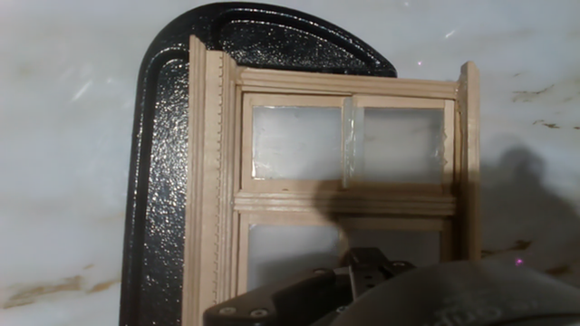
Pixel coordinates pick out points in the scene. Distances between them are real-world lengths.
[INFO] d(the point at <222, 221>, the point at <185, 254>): 2.3 cm.
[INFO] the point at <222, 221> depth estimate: 20.2 cm.
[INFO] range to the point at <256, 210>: 21.0 cm.
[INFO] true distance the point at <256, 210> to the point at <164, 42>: 10.2 cm.
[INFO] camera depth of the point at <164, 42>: 21.8 cm.
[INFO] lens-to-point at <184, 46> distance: 21.8 cm.
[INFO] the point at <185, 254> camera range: 19.4 cm.
